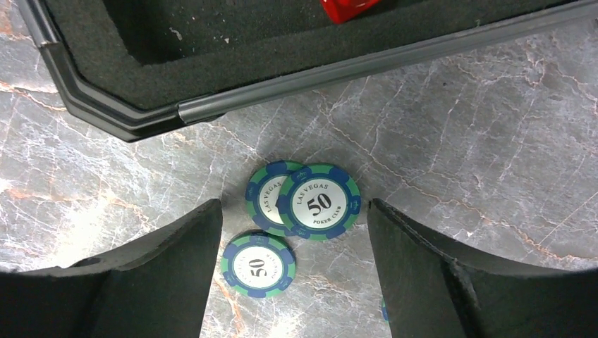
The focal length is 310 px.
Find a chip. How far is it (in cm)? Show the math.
Pixel: (318, 204)
Opposite edges: (282, 220), (355, 184)
Size in pixels = sqrt((355 - 282)^2 + (220 - 184)^2) = 81 px
Physical size ≈ 4.0 cm
Depth = focal length * physical size / size in pixels = 310 * 4.0 / 81 = 15.3 cm
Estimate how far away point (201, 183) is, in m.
0.151
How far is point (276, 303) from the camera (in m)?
0.174
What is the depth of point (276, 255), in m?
0.161
